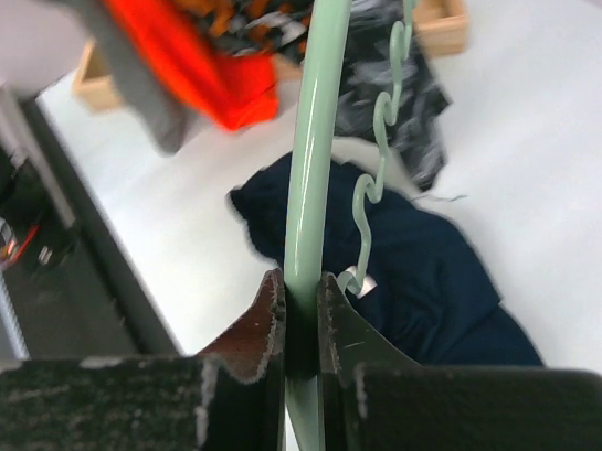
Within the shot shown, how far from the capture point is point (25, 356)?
52.0 cm

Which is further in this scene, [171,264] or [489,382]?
[171,264]

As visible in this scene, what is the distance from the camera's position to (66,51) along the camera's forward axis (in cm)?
79.1

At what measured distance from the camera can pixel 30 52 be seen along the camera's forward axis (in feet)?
2.497

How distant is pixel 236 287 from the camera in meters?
0.504

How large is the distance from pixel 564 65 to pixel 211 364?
0.652 m

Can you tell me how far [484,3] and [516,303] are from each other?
0.449 metres

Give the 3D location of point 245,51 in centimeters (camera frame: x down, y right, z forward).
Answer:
(-20.6, -6.5, 51.1)

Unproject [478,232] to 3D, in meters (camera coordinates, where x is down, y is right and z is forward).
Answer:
(0.007, 0.196, 0.471)

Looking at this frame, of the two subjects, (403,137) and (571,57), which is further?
(571,57)

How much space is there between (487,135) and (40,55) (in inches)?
29.91

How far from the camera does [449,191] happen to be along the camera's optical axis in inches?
19.68

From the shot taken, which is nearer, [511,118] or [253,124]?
[511,118]

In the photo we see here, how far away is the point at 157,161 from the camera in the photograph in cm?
62.0

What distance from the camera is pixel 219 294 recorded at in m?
0.505

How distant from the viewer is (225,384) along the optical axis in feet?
0.114

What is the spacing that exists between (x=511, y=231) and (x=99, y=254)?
1.666 feet

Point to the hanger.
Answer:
(306,162)
